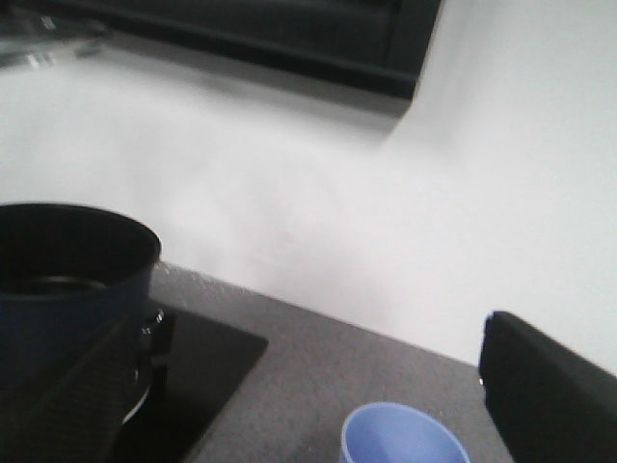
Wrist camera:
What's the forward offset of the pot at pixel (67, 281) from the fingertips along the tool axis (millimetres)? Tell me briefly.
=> 315 millimetres forward.
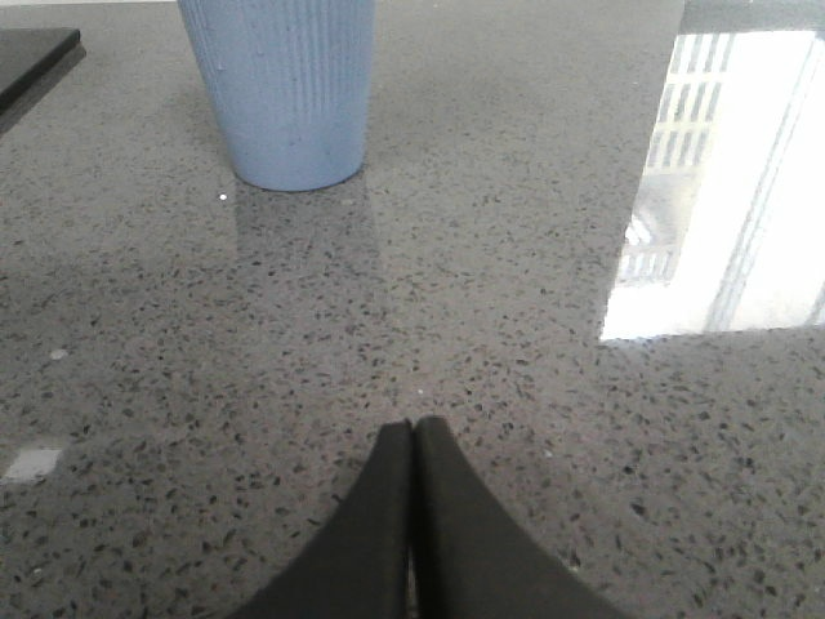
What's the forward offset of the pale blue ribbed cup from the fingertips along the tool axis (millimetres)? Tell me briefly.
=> 143 millimetres forward.
